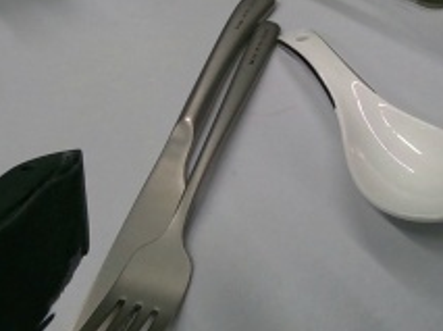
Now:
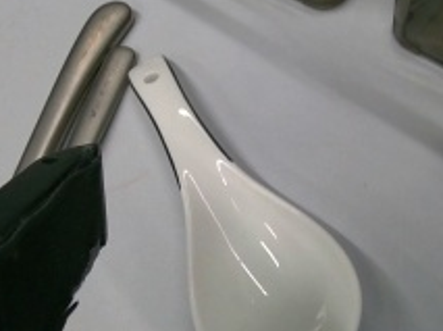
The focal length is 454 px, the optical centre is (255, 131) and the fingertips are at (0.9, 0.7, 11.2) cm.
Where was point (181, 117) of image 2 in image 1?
[333, 64]
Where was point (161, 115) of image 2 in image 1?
[315, 61]
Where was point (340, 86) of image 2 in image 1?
out of view
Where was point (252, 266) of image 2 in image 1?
[401, 156]
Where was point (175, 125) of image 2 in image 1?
[329, 69]
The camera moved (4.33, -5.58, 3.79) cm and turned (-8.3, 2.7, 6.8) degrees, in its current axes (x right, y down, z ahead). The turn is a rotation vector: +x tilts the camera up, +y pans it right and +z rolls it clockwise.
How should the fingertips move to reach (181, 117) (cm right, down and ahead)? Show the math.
Same point in image 1: (333, 64)
Lens distortion: small
Corrected for the turn = (333, 64) rotated by (8.3, -2.7, -6.8) degrees = (301, -12)
Shift in y = -12 − 117 = -129 px
Pixels from centre = -12 − 131 = -143 px
Depth = (focal length × move down − pixels from centre × move ahead) ÷ shift = (454 × (-5.58) − (-143) × 3.79) ÷ (-129) = (-2533.32 − (-541.97)) ÷ (-129) = -1991.35 ÷ (-129) = 15.4 cm
Right of the camera = (x − centre x) × depth ÷ focal length = (181 − 255) × 15.4 ÷ 454 = -2.5 cm
Down from the camera = (y − centre y) × depth ÷ focal length = (117 − 131) × 15.4 ÷ 454 = -0.5 cm
From the fingertips = (right, down, depth) − fingertips = (-2.5, -0.5, 15.4) − (0.9, 0.7, 11.2) = (-3.4, -1.2, 4.2) cm
Between the fingers? no
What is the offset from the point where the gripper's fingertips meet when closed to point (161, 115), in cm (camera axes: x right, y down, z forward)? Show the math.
Same point in image 1: (315, 61)
Lens distortion: small
Corrected for the turn = (315, 61) rotated by (8.3, -2.7, -6.8) degrees = (282, -13)
Shift in y = -13 − 115 = -128 px
Pixels from centre = -13 − 131 = -144 px
Depth = (focal length × move down − pixels from centre × move ahead) ÷ shift = (454 × (-5.58) − (-144) × 3.79) ÷ (-128) = (-2533.32 − (-545.76)) ÷ (-128) = -1987.56 ÷ (-128) = 15.5 cm
Right of the camera = (x − centre x) × depth ÷ focal length = (161 − 255) × 15.5 ÷ 454 = -3.2 cm
Down from the camera = (y − centre y) × depth ÷ focal length = (115 − 131) × 15.5 ÷ 454 = -0.5 cm
From the fingertips = (right, down, depth) − fingertips = (-3.2, -0.5, 15.5) − (0.9, 0.7, 11.2) = (-4.1, -1.2, 4.3) cm
Between the fingers? no
